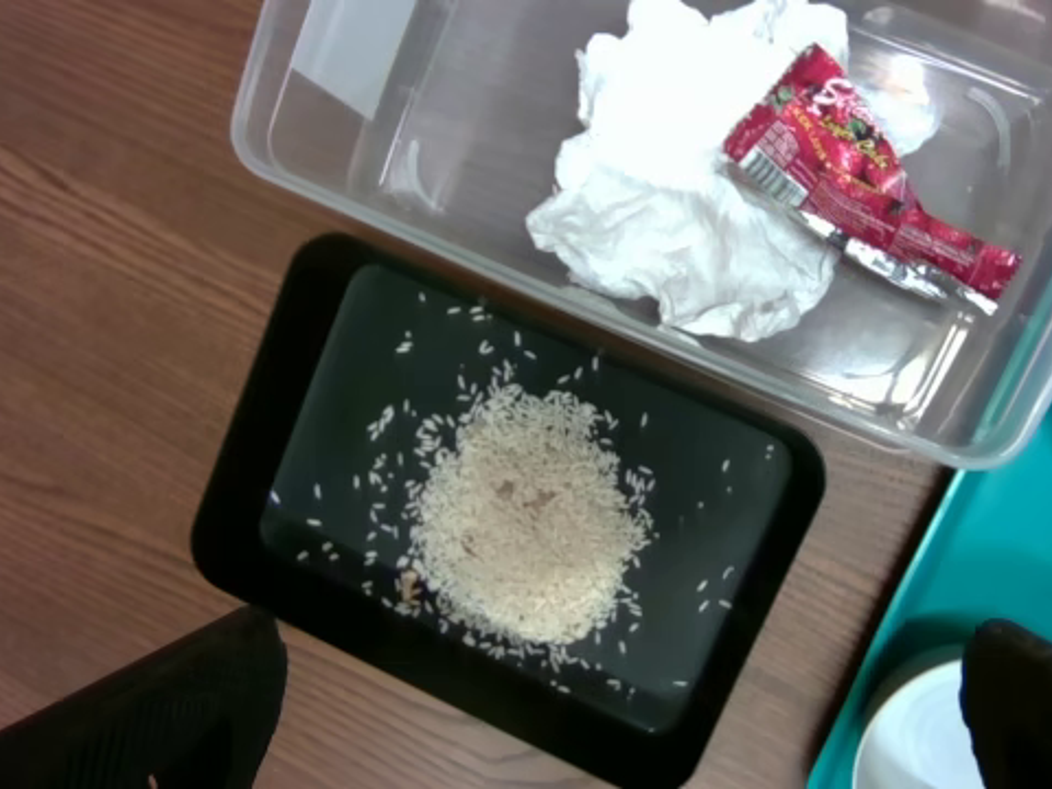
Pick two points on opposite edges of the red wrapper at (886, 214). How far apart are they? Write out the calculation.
Physical span ≈ 12.7 cm
Edges: (767, 95), (978, 306)
Apparent span = √((978 − 767)² + (306 − 95)²) = 298 px
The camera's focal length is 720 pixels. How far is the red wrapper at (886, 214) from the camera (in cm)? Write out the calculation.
Depth = focal length × physical span ÷ apparent span = 720 × 12.7 ÷ 298 = 30.7 cm
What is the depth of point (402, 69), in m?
0.348
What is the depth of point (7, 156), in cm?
40.2
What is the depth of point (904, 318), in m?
0.338
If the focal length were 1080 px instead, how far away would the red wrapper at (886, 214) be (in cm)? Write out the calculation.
Depth = focal length × physical span ÷ apparent span = 1080 × 12.7 ÷ 298 = 46.0 cm
